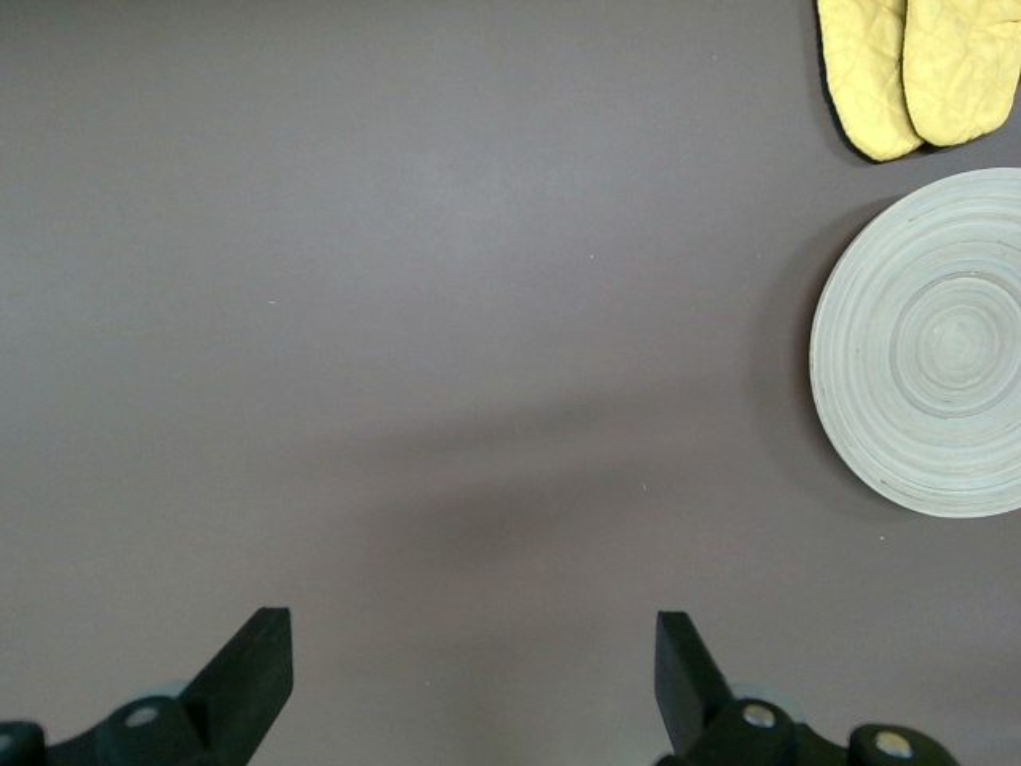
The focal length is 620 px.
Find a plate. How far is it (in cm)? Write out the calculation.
Location: (916, 327)
Edges: (915, 192), (915, 509)
Size in the image = 509 - 192 = 317 px
Real size ≈ 27.9 cm
Distance = focal length * real size / size in the image = 620 * 27.9 / 317 = 54.6 cm
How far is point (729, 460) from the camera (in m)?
0.565
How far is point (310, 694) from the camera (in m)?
0.590
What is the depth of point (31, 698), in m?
0.584
